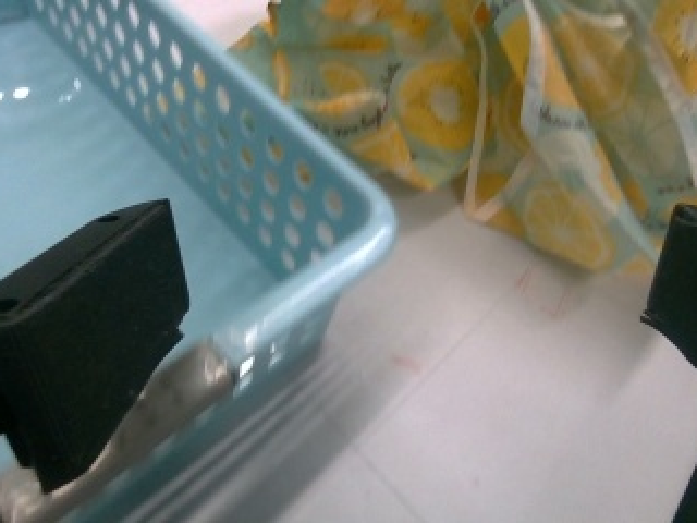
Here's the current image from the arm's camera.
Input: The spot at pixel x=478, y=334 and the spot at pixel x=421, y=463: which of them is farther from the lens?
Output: spot at pixel x=478, y=334
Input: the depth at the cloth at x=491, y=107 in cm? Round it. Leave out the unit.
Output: 23
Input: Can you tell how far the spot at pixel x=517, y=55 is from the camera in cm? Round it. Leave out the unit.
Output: 20
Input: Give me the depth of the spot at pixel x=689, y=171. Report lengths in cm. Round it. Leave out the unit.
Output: 21
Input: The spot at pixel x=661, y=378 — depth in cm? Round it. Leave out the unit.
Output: 22
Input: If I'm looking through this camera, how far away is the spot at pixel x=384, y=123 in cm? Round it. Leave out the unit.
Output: 20
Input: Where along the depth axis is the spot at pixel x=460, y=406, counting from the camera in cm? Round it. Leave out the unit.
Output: 19
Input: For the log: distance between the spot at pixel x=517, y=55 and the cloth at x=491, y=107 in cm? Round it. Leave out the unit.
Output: 4
